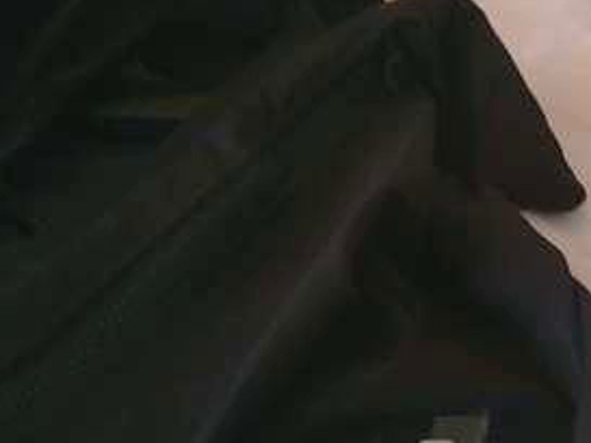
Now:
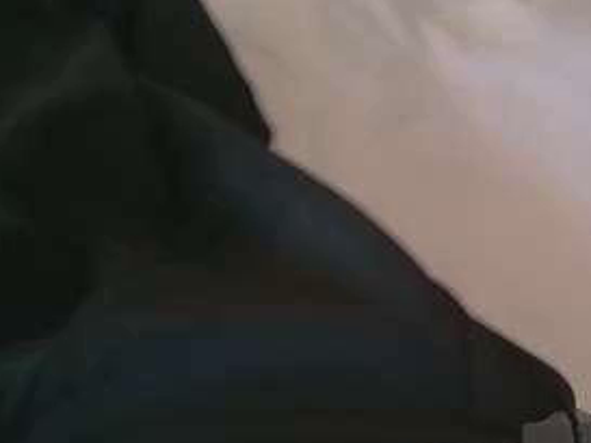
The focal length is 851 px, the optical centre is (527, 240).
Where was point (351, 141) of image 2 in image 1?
out of view
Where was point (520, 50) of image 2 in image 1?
out of view
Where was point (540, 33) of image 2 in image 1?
out of view
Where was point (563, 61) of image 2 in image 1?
out of view
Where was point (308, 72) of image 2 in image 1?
out of view
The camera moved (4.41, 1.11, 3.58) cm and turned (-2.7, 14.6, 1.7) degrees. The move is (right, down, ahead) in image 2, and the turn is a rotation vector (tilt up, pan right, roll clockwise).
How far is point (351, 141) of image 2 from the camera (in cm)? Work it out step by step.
Match in image 1: out of view, so can't triangulate
Estimated depth ~ 40.4 cm
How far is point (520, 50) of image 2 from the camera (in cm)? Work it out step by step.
Match in image 1: out of view, so can't triangulate
Estimated depth ~ 50.4 cm
